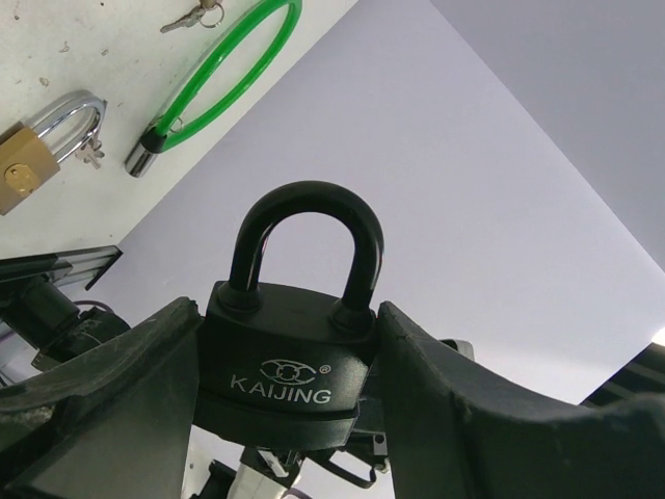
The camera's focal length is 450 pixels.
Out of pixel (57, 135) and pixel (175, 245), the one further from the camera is pixel (175, 245).
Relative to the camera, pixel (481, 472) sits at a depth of 0.058 m.
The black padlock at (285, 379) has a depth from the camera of 0.129 m.
